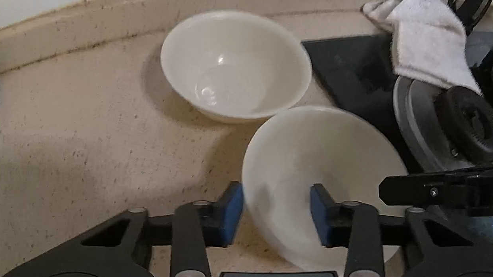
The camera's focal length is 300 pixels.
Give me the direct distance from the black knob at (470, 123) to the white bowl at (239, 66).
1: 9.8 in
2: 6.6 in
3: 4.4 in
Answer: 1
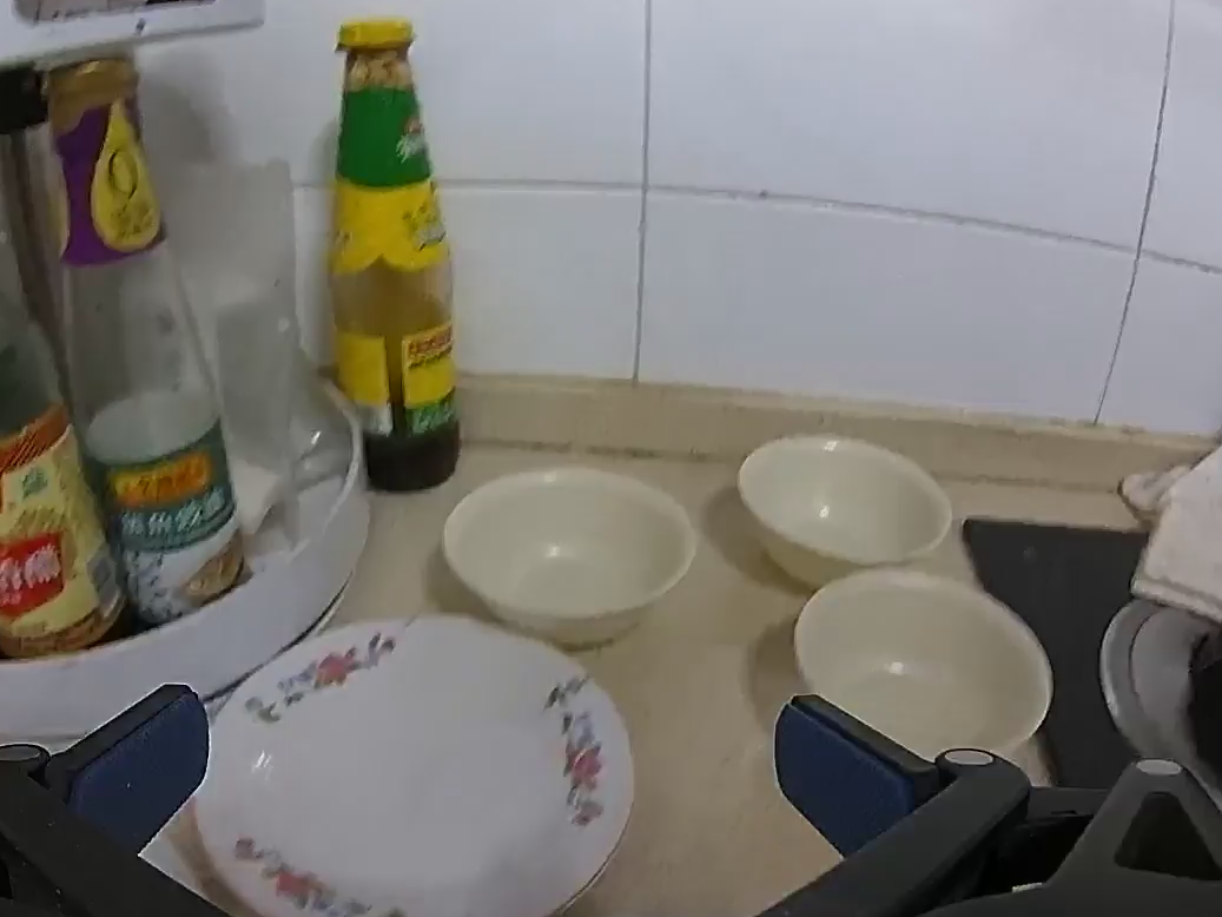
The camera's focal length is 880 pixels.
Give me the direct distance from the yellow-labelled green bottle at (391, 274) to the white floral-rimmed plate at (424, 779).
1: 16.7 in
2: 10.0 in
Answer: 2
